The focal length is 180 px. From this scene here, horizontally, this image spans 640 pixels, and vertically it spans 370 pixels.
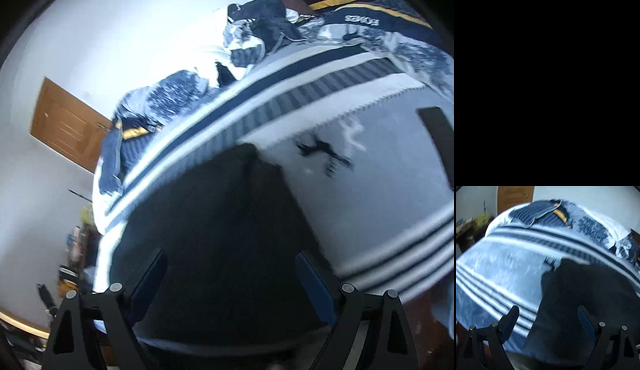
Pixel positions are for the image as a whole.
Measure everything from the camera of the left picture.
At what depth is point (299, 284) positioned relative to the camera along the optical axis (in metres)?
0.139

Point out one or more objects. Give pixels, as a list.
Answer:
- wooden door (64,121)

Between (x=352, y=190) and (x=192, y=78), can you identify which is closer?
(x=352, y=190)

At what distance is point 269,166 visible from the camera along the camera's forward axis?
250 mm

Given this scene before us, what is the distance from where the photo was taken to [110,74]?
1.355m

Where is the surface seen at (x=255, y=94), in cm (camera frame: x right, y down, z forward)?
(8.3, -27.4, 48.2)

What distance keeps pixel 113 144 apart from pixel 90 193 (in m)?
1.847

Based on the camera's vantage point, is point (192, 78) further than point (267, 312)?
Yes

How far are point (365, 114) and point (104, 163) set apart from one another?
49.26 inches

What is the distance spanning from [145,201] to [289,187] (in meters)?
0.273

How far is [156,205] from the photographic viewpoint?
11.69 inches

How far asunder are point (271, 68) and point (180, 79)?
0.423m

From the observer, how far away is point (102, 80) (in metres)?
1.365

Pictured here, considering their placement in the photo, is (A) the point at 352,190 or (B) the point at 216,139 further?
(B) the point at 216,139

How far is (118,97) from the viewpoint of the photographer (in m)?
1.593

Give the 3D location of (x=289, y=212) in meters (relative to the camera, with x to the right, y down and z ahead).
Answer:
(0.069, 0.030, 0.186)

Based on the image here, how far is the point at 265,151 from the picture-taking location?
1.107 feet

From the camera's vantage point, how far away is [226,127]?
0.477 meters
